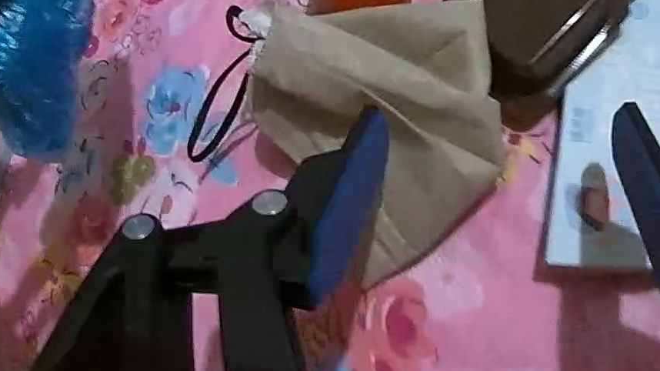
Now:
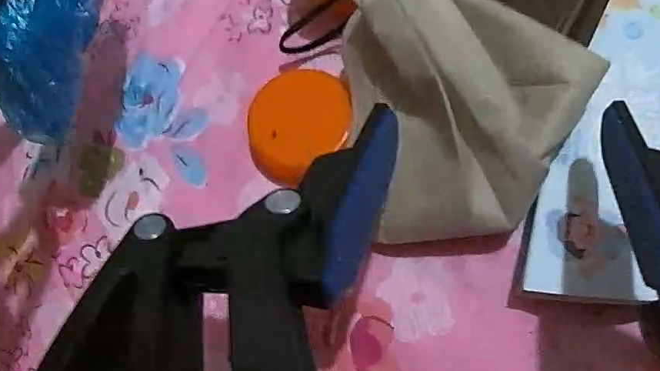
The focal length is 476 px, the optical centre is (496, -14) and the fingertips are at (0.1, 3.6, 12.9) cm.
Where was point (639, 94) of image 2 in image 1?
[647, 69]
